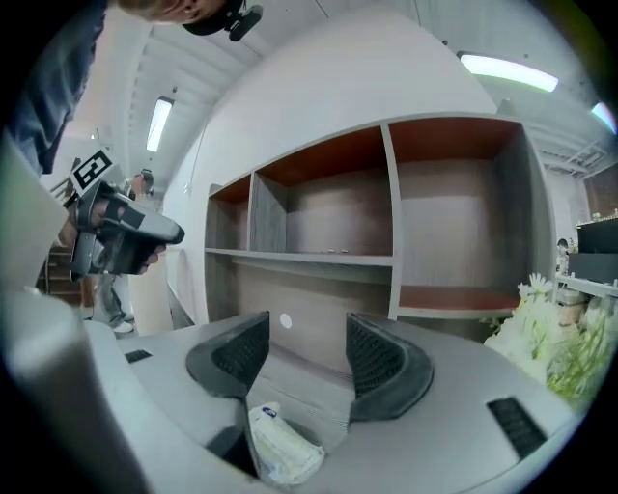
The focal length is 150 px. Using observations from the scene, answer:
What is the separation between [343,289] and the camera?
338 millimetres

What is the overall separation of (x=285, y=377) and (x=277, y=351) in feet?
0.332

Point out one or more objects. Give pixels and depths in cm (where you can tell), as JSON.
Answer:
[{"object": "shelf", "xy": [386, 260], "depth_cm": 17.9}, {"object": "pack", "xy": [280, 449]}]

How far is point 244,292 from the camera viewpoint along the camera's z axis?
0.547 metres

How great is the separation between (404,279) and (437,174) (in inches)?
9.35

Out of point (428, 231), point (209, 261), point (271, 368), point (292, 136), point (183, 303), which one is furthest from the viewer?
point (183, 303)

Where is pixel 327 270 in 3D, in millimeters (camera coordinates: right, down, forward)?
(44, 64, 352)

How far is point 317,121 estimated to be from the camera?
0.397 meters

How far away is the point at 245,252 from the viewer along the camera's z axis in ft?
1.113

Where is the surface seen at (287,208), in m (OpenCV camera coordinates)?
(-0.070, -0.112, 0.444)

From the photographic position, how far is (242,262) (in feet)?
1.806

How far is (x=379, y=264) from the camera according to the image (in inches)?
7.25

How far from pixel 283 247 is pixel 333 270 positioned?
0.173 meters

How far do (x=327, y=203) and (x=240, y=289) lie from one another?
0.487 m

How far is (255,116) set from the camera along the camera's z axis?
608 mm

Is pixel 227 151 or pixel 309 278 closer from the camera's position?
pixel 309 278

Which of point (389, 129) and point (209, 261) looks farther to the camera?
point (209, 261)

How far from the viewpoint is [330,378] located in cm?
30.7
